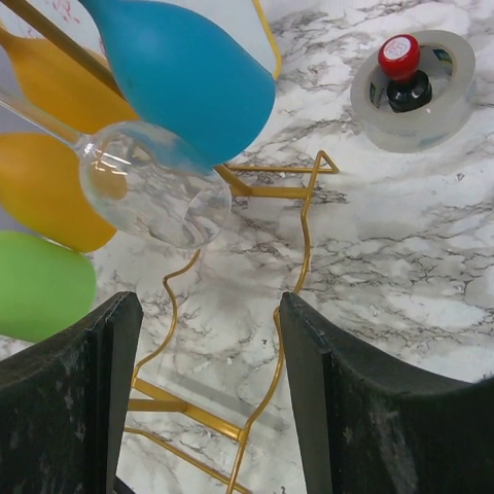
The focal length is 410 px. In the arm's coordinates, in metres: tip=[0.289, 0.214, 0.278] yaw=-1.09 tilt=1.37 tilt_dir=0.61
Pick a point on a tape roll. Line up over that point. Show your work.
Tape roll: pixel (448, 62)
Spot straight below the gripper: (381, 383)
Offset right in the image ~ 0.121 m
Offset up in the image ~ 0.274 m
Image right, in the arm's axes = (cos(yaw), sin(yaw)) = (cos(-1.09), sin(-1.09)) = (0.462, -0.887)
Image up, in the arm's axes = (-sin(yaw), cos(yaw)) = (0.887, 0.462)
Move = offset right * image right + offset up * image up = 0.121 * (0.462, -0.887) + 0.274 * (0.887, 0.462) = (0.299, 0.019) m
Goal = tip + move = (0.289, 0.214) + (0.299, 0.019) = (0.588, 0.233) m
Distance to move = sqrt(0.299**2 + 0.019**2) = 0.300 m
Already lined up (within 0.02 m)? 0.300 >= 0.02, so no
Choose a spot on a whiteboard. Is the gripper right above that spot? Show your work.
Whiteboard: pixel (242, 18)
Spot straight below the gripper: (381, 383)
Offset right in the image ~ -0.059 m
Offset up in the image ~ 0.408 m
Image right, in the arm's axes = (cos(yaw), sin(yaw)) = (cos(-1.09), sin(-1.09)) = (0.462, -0.887)
Image up, in the arm's axes = (-sin(yaw), cos(yaw)) = (0.887, 0.462)
Move = offset right * image right + offset up * image up = -0.059 * (0.462, -0.887) + 0.408 * (0.887, 0.462) = (0.335, 0.241) m
Goal = tip + move = (0.289, 0.214) + (0.335, 0.241) = (0.624, 0.455) m
Distance to move = sqrt(0.335**2 + 0.241**2) = 0.413 m
Lined up (within 0.02 m)? 0.413 >= 0.02, so no
